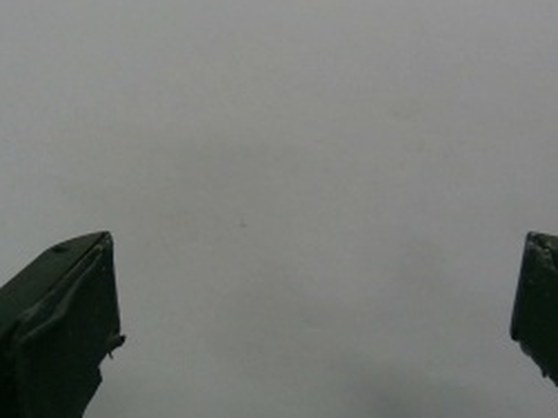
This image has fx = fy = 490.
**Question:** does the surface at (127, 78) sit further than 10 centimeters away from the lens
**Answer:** Yes.

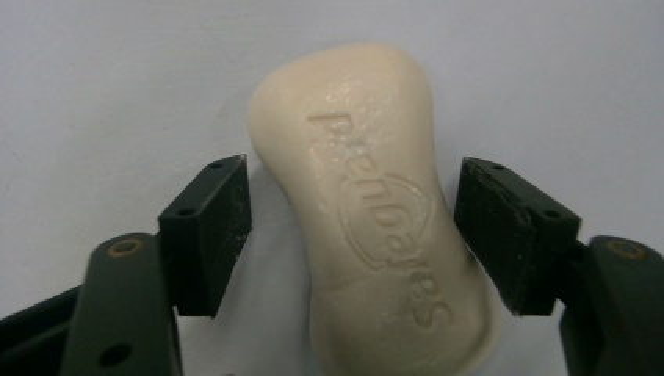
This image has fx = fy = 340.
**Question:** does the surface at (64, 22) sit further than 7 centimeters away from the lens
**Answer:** Yes.

